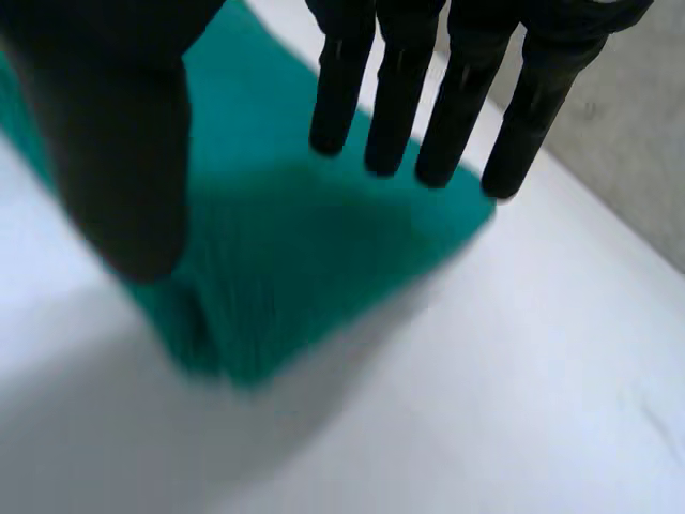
In this photo, of the spot at (564, 258) and the spot at (432, 414), the more distant one is the spot at (564, 258).
In this photo, of the spot at (58, 99) and the spot at (365, 331), the more distant one is the spot at (365, 331).
In this photo, of the spot at (146, 94) and the spot at (371, 79), the more distant one is the spot at (371, 79).
The direct distance between the spot at (564, 258) and the spot at (650, 289) works out to 158 millimetres.
The photo places the spot at (650, 289) at a depth of 456 millimetres.
